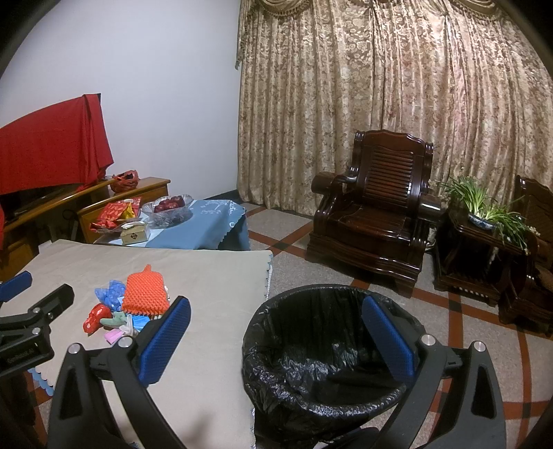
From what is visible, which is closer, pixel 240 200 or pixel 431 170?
pixel 431 170

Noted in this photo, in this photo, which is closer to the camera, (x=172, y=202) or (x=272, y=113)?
(x=172, y=202)

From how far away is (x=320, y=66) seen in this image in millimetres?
1642

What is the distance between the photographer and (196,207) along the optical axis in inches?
43.24

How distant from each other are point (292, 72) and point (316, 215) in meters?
1.736

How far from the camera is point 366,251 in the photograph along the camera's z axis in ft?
4.040

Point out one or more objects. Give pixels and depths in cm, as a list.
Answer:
- trash bin [328,349]: 45.7 cm

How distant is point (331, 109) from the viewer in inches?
71.27

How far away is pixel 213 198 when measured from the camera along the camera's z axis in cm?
253.7

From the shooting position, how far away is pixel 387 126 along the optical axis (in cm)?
149.1

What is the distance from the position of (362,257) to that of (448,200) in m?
0.972

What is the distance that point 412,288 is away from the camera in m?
1.083

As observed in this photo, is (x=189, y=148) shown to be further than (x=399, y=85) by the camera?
Yes

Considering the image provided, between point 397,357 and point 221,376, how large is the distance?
0.338 m

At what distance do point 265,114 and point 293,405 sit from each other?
260.2 centimetres

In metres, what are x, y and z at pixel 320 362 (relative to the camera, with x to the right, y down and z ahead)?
(0.106, 0.306, 0.439)

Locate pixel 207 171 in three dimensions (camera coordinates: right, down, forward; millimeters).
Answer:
(-823, -754, 2357)

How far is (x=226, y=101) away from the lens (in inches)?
87.07
